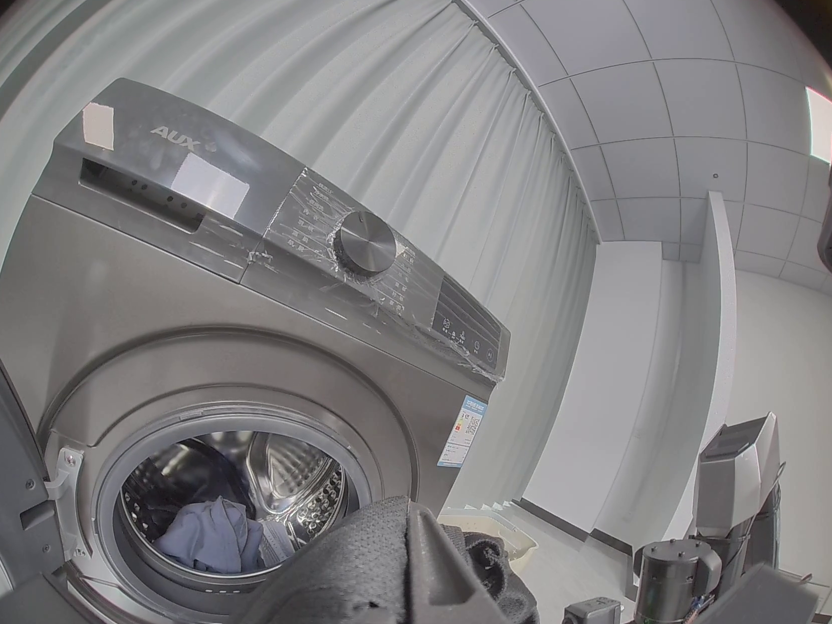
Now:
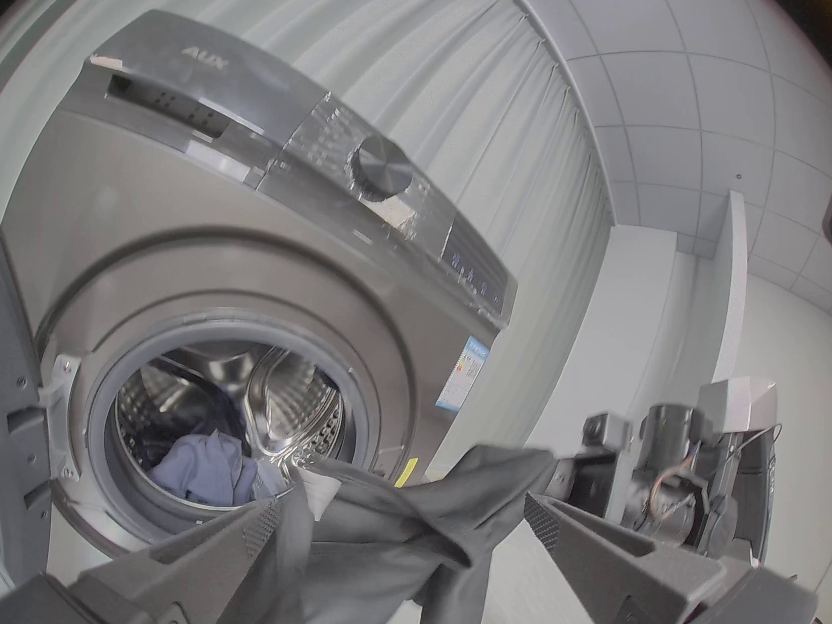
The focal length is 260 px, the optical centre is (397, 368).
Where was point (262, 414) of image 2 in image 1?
[264, 474]
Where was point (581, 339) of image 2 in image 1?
[579, 360]
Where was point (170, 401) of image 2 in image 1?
[173, 462]
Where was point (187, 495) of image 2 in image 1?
[195, 564]
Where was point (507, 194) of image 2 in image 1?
[492, 230]
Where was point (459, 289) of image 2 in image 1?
[452, 354]
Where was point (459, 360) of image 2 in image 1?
[457, 420]
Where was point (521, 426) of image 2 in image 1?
[528, 455]
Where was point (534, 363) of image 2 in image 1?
[534, 391]
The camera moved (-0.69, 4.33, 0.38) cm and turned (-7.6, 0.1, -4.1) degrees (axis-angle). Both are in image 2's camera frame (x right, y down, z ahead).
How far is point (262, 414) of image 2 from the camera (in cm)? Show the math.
In image 1: (264, 474)
Lens distortion: too large to triangulate
Depth by eye: about 53.8 cm
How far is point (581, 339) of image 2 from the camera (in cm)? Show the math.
In image 1: (579, 360)
Lens distortion: too large to triangulate
Depth by eye: about 212.1 cm
